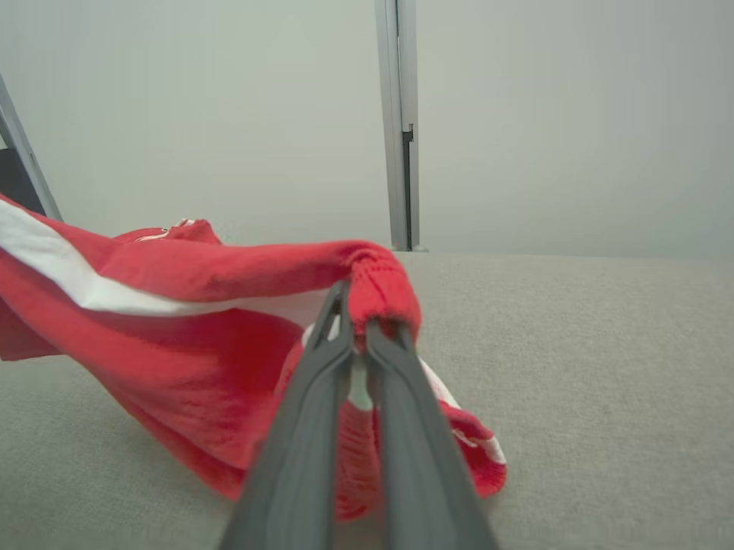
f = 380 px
<question>Hey, which is nearer the camera, the point at 304,49 or the point at 611,324?</question>
<answer>The point at 611,324</answer>
<question>Measured from the camera, is the point at 601,205 farther than the point at 561,477? (Y/N)</question>
<answer>Y</answer>
<question>Need the closer of the point at 559,169 and the point at 88,136 to the camera.</question>
<answer>The point at 559,169</answer>
<question>Please tell me the depth of the point at 125,199 as seen from the camera.</question>
<answer>About 99.0 centimetres</answer>
<question>Calculate the distance from the point at 88,136 to the point at 304,49.</question>
<answer>About 64.0 centimetres</answer>
